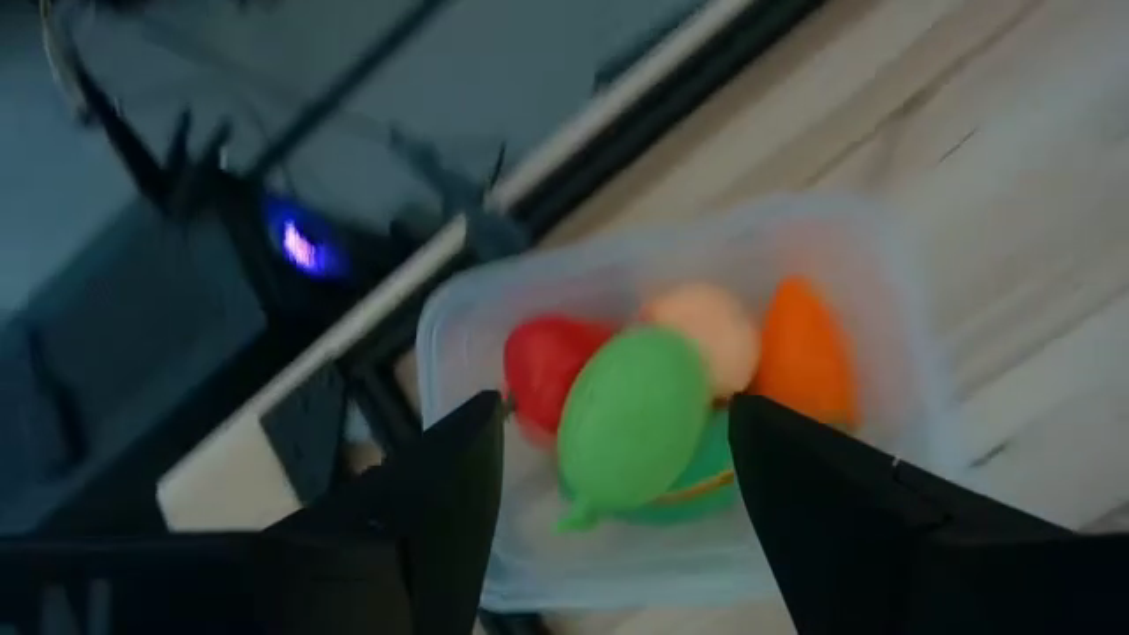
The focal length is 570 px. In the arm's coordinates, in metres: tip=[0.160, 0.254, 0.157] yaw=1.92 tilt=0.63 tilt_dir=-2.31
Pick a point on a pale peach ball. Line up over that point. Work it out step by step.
Pale peach ball: pixel (708, 327)
Going straight down, the gripper lands at: (689, 430)
Error right in the image ≈ 0.007 m
Error up in the image ≈ 0.040 m
Image right, in the arm's axes = (cos(yaw), sin(yaw)) = (cos(1.92), sin(1.92)) = (-0.342, 0.940)
Image up, in the arm's axes = (-sin(yaw), cos(yaw)) = (-0.940, -0.342)
Move = error right × image right + error up × image up = 0.007 × (-0.342, 0.940) + 0.040 × (-0.940, -0.342) = (-0.040, -0.007) m
Target = tip + move = (0.160, 0.254) + (-0.040, -0.007) = (0.120, 0.247) m
Length of the move = √((-0.040)² + (-0.007)²) = 0.041 m
Lined up before the move (within 0.02 m)? 0.041 ≥ 0.02, so no
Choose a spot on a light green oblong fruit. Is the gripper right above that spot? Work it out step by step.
Light green oblong fruit: pixel (630, 415)
Going straight down, the gripper lands at: (689, 430)
Error right in the image ≈ -0.018 m
Error up in the image ≈ 0.004 m
Image right, in the arm's axes = (cos(yaw), sin(yaw)) = (cos(1.92), sin(1.92)) = (-0.342, 0.940)
Image up, in the arm's axes = (-sin(yaw), cos(yaw)) = (-0.940, -0.342)
Move = error right × image right + error up × image up = -0.018 × (-0.342, 0.940) + 0.004 × (-0.940, -0.342) = (0.002, -0.018) m
Target = tip + move = (0.160, 0.254) + (0.002, -0.018) = (0.162, 0.236) m
Length of the move = √(0.002² + (-0.018)²) = 0.018 m
Lined up (within 0.02 m)? 0.018 < 0.02, so yes
